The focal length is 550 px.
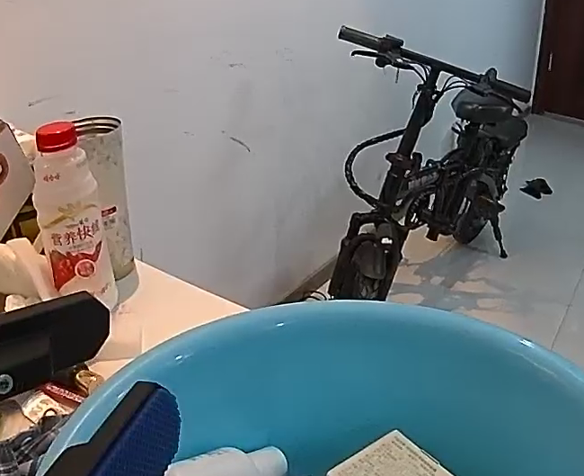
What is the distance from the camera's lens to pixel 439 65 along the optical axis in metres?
1.223

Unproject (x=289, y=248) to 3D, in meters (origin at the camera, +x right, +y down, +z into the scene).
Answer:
(-0.007, 0.033, 1.677)

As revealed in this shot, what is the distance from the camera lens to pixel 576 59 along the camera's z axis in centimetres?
328.1

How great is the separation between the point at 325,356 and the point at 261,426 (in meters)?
0.061

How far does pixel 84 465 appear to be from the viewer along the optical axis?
3.47 inches

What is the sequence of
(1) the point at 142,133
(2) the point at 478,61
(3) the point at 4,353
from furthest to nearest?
(2) the point at 478,61, (1) the point at 142,133, (3) the point at 4,353

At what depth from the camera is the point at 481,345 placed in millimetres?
307

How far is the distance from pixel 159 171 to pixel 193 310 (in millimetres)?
688

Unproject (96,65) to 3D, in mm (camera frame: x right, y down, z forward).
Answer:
(-377, -313, 955)

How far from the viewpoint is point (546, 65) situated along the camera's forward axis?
3.424 metres

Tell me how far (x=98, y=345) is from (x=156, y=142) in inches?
41.67

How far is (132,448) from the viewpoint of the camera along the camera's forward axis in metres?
0.098

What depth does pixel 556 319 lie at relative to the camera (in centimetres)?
163.7

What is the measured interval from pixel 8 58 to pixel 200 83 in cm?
47.7

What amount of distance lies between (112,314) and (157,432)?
458 mm

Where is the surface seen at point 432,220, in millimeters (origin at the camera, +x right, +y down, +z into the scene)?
(458, -56, 1763)

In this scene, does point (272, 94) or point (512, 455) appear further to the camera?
point (272, 94)

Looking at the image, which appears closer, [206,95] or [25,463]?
[25,463]

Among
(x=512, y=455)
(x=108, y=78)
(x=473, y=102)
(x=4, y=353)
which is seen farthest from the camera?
(x=473, y=102)

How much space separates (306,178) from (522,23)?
2.194 meters

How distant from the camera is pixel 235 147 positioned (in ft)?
4.412

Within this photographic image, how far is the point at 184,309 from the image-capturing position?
1.807 feet

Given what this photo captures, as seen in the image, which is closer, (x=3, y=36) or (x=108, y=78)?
(x=3, y=36)
